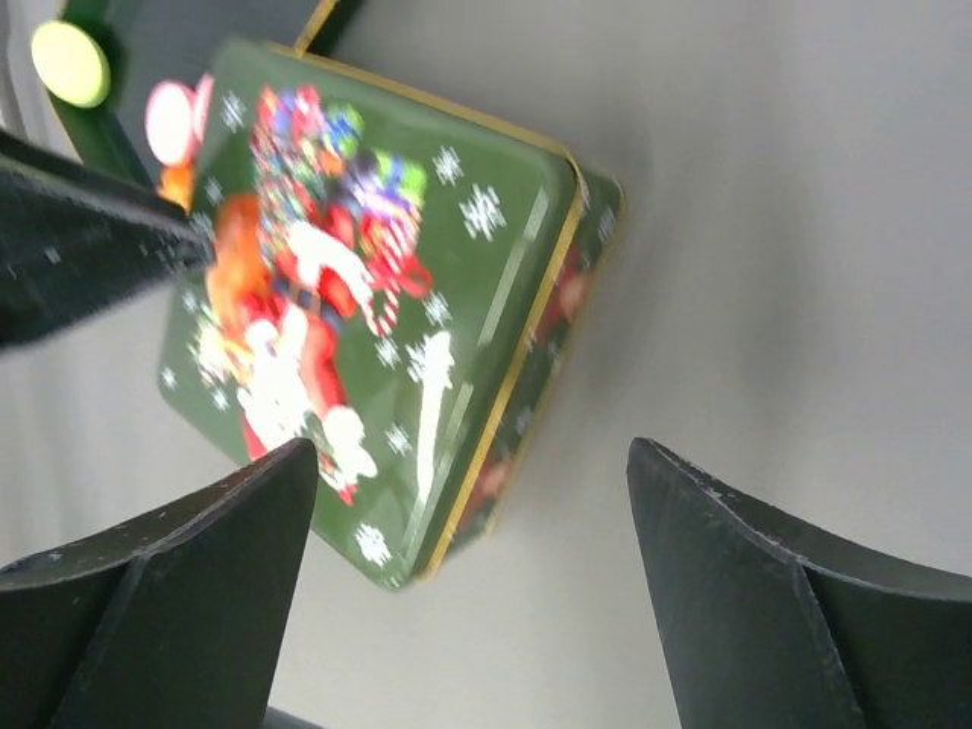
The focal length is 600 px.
Along where the gripper points, the separation between its tips and the green cookie is 30 cm.
With respect to the fingers, the tin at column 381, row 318 is located on the left.
From where the picture was taken, the tin is about 21 cm away.
To be in line with the green cookie, the fingertips should slide 25 cm left.
